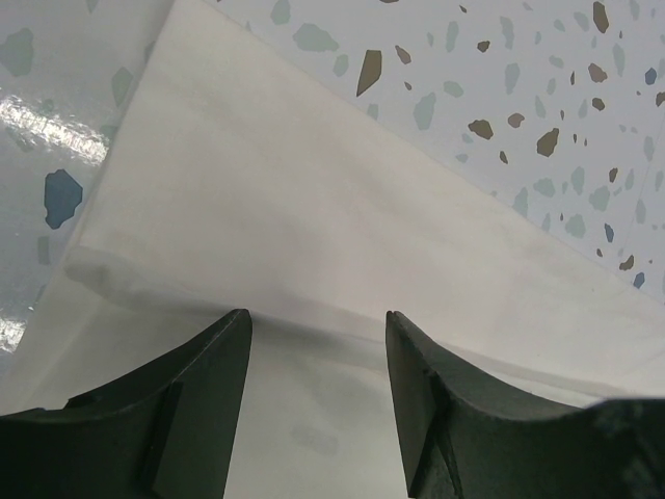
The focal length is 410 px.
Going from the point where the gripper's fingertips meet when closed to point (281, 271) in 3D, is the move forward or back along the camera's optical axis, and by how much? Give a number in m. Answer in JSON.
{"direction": "forward", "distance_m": 0.040}

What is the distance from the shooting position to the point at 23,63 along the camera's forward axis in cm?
14.3

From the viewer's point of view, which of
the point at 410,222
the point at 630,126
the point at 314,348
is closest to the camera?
the point at 314,348

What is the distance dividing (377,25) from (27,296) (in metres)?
0.20

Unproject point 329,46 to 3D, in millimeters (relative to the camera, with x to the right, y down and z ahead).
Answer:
(-4, -99, 193)

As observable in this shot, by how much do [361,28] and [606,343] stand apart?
281 millimetres

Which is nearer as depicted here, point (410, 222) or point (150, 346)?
point (150, 346)

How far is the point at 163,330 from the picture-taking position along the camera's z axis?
168 mm

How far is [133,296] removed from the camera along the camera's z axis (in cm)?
16.2

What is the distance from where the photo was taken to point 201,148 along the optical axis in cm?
17.0

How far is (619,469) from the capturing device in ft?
0.11

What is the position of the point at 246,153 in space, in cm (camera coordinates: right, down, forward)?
(-4.1, -4.4, 17.9)

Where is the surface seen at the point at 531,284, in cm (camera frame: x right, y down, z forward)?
(12.5, 2.0, 26.2)

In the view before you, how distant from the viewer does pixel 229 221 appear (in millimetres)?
177

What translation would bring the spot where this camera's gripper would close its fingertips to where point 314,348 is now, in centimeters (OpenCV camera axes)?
(-0.4, 2.2, 5.0)

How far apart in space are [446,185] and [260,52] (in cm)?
11.9

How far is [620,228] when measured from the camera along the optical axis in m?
0.30

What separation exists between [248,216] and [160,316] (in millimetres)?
56

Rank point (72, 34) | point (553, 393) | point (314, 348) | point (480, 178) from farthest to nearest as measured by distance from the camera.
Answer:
point (553, 393), point (480, 178), point (314, 348), point (72, 34)

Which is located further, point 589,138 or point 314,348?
point 589,138

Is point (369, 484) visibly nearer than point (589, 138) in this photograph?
Yes

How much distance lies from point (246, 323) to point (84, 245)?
72 mm

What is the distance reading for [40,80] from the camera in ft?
0.48

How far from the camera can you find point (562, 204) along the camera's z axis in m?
0.27

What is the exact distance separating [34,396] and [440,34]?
0.25m

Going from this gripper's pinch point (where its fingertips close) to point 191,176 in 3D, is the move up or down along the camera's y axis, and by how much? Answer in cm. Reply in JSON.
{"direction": "up", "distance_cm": 5.7}

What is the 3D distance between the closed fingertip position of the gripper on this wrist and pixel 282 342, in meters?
0.05
